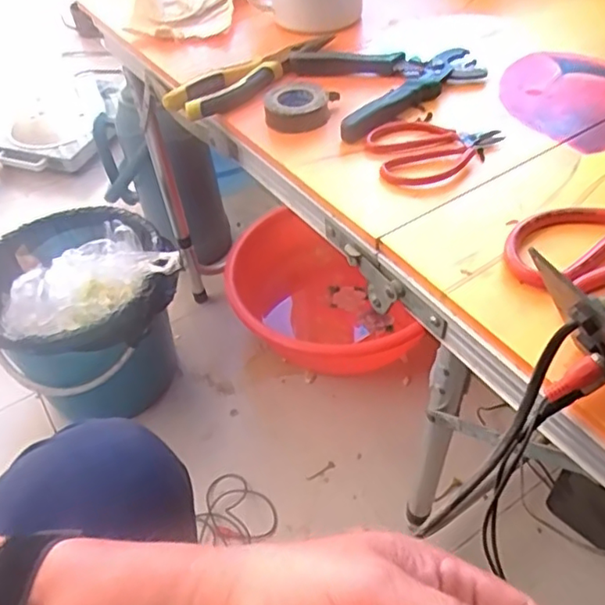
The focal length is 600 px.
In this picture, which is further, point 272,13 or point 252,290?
point 252,290

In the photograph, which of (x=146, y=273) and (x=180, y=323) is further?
(x=180, y=323)

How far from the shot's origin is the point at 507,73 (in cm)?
53.1

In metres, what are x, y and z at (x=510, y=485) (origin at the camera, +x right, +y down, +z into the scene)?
(0.288, 0.254, 0.826)

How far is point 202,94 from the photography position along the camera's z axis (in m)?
0.521

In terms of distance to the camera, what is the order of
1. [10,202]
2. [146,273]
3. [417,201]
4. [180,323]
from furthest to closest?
[10,202] > [180,323] > [146,273] > [417,201]

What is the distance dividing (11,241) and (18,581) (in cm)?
80.9

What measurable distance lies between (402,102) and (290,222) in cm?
59.3

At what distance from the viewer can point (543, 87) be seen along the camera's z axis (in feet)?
1.675

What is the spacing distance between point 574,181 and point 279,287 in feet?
2.583

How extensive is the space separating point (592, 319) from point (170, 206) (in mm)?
824

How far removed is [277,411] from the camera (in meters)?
0.974

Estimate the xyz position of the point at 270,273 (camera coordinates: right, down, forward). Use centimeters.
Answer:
(-6.1, -5.5, 114.4)

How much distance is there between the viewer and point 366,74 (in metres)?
0.538

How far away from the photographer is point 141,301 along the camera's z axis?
81.2 cm

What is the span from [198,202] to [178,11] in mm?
449

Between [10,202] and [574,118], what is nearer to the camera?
[574,118]

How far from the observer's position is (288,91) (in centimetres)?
50.6

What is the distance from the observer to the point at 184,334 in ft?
3.643

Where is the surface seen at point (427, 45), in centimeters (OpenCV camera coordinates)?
(11.8, -24.4, 56.7)

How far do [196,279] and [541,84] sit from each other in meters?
0.723

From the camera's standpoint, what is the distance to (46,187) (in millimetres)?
1473

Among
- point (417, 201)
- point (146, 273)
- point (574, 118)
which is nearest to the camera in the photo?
point (417, 201)
